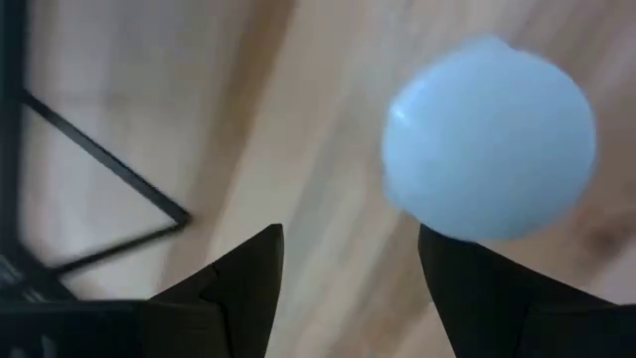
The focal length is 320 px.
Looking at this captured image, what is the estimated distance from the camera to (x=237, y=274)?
6.9 cm

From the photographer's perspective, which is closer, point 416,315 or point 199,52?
point 416,315

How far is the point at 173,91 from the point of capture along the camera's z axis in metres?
0.208

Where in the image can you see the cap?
[489,140]

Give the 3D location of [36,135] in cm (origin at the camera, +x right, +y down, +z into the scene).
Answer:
(-25.9, -4.2, 28.9)

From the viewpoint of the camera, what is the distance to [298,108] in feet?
0.563

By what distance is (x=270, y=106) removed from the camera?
179 mm

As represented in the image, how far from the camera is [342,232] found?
17.5 centimetres

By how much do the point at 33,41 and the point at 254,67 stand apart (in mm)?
223

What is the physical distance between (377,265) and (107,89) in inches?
8.97

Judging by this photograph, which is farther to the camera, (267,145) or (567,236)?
(267,145)

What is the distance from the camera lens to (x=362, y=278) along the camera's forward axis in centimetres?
17.5

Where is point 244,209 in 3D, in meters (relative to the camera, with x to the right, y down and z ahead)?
(-0.047, 0.017, 0.201)

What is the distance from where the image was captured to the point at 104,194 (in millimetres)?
262

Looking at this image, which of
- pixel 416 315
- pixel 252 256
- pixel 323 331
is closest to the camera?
pixel 252 256

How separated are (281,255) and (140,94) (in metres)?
0.187

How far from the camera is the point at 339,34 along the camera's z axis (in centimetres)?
15.5

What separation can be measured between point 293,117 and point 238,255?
0.356 ft
